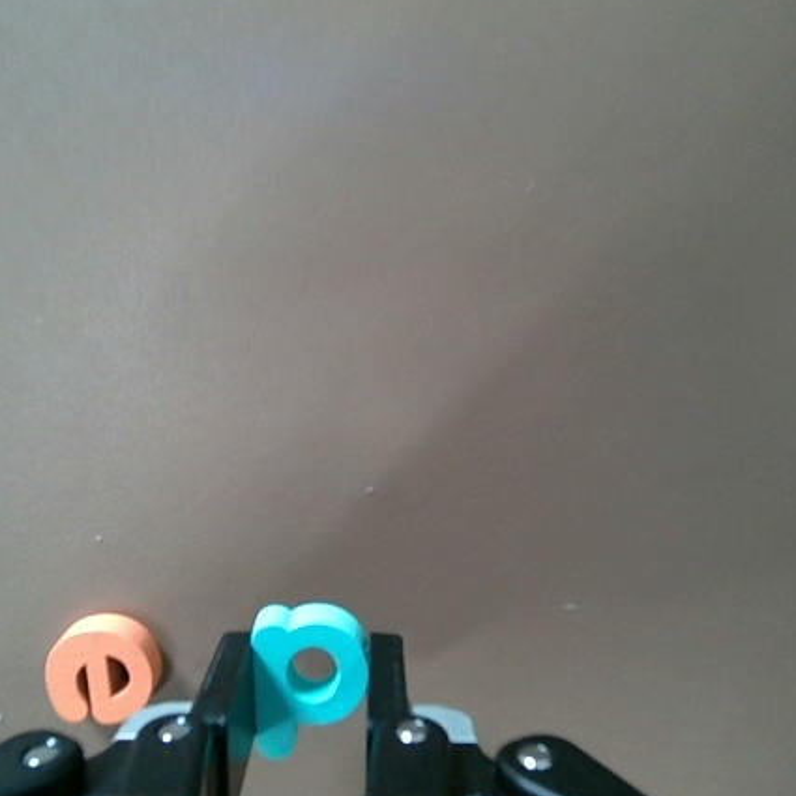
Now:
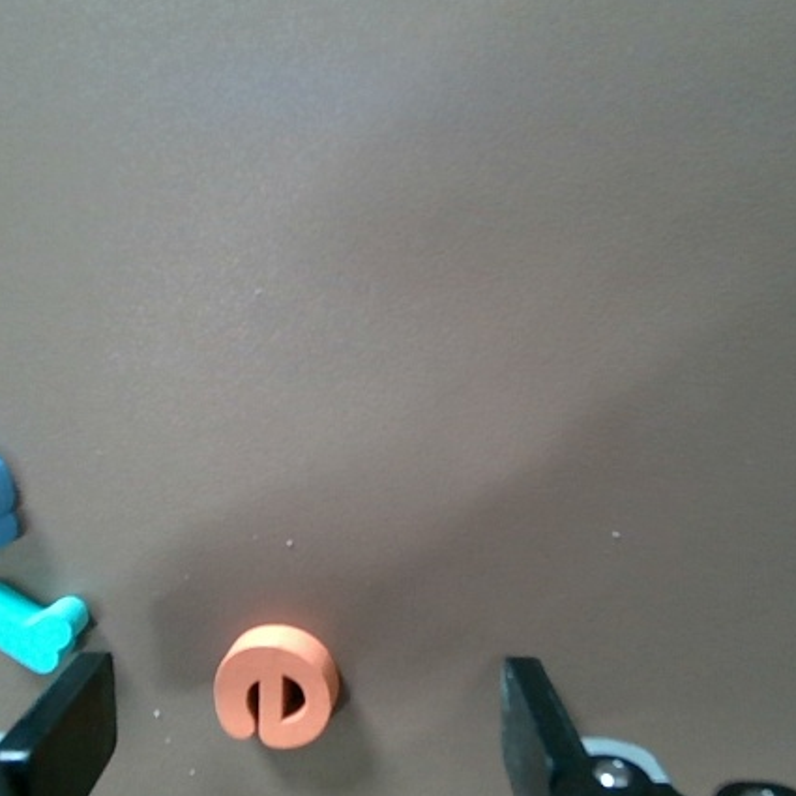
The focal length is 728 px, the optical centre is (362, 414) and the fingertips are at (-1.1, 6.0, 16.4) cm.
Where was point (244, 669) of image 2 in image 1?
[70, 656]
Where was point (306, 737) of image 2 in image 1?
[134, 708]
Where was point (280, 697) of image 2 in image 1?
[106, 676]
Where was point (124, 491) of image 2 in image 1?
out of view
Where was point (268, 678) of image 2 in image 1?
[93, 661]
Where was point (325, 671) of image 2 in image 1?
[144, 645]
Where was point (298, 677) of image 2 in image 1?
[120, 654]
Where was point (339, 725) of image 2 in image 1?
[166, 693]
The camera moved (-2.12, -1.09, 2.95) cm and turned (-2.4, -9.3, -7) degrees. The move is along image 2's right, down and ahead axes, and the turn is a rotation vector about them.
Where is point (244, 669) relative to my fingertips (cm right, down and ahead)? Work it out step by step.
Match in image 1: (70, 656)
Lens distortion: small
With the camera's turn undone = (70, 656) rotated by (2.4, 9.3, 7) degrees = (179, 583)
Shift in y = 583 - 669 = -86 px
Pixels from centre = 583 - 414 = 169 px
Depth = (focal length * move down - pixels from centre * move ahead) / shift = (728 * (-1.09) - 169 * 2.95) / (-86) = (-793.52 - 498.55) / (-86) = -1292.07 / (-86) = 15.0 cm
Right of the camera = (x - centre x) * depth / focal length = (244 - 362) * 15.0 / 728 = -2.4 cm
Down from the camera = (y - centre y) * depth / focal length = (669 - 414) * 15.0 / 728 = 5.3 cm
From the fingertips = (right, down, depth) - fingertips = (-2.4, 5.3, 15.0) - (-1.1, 6.0, 16.4) = (-1.3, -0.7, -1.4) cm
Between the fingers? yes
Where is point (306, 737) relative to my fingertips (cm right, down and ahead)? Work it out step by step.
Match in image 1: (134, 708)
Lens distortion: small
With the camera's turn undone = (134, 708) rotated by (2.4, 9.3, 7) degrees = (231, 641)
Shift in y = 641 - 737 = -96 px
Pixels from centre = 641 - 414 = 227 px
Depth = (focal length * move down - pixels from centre * move ahead) / shift = (728 * (-1.09) - 227 * 2.95) / (-96) = (-793.52 - 669.65) / (-96) = -1463.17 / (-96) = 15.2 cm
Right of the camera = (x - centre x) * depth / focal length = (306 - 362) * 15.2 / 728 = -1.2 cm
Down from the camera = (y - centre y) * depth / focal length = (737 - 414) * 15.2 / 728 = 6.7 cm
From the fingertips = (right, down, depth) - fingertips = (-1.2, 6.7, 15.2) - (-1.1, 6.0, 16.4) = (-0.1, 0.7, -1.2) cm
Between the fingers? yes
